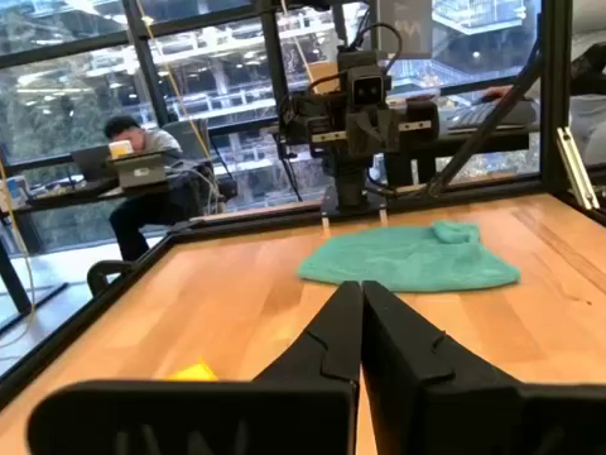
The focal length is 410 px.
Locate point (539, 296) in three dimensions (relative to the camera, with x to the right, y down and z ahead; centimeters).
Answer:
(25.7, 7.5, 42.7)

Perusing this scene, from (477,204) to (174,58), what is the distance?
9.809 feet

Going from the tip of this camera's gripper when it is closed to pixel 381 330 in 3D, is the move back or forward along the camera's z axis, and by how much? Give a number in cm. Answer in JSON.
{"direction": "back", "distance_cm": 3.1}

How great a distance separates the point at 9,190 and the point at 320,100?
2116mm

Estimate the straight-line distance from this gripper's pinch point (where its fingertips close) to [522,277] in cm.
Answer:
43.9

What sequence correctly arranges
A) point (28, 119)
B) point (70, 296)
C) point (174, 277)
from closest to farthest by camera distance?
1. point (174, 277)
2. point (70, 296)
3. point (28, 119)

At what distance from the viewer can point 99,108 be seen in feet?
10.753

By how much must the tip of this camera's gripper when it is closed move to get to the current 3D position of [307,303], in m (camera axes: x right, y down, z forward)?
(-0.009, 0.075, 0.399)

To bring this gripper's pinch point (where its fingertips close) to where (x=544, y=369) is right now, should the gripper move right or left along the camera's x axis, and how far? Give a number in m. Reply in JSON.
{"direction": "right", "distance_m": 0.186}

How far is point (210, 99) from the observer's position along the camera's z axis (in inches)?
126.65

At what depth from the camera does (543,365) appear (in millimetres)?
332

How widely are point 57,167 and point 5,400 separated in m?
3.458

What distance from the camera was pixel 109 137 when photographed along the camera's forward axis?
2.499 metres

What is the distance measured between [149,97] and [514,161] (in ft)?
9.860

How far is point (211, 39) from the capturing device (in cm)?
308.8

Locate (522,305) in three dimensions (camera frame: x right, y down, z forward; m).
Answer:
(0.232, 0.082, 0.419)

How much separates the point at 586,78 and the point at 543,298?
2.079ft

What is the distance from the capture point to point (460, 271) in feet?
1.588

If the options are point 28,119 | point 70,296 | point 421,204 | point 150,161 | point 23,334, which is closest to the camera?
point 421,204

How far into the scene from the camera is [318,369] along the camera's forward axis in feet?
0.201

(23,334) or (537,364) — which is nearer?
(537,364)

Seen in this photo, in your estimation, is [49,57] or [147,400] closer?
[147,400]

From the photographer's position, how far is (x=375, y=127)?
57.8 cm

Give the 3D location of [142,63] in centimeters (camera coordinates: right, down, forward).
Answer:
(-121.9, -124.2, 316.0)

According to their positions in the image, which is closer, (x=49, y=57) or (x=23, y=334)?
(x=23, y=334)

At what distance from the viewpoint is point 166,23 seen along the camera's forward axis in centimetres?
306.7
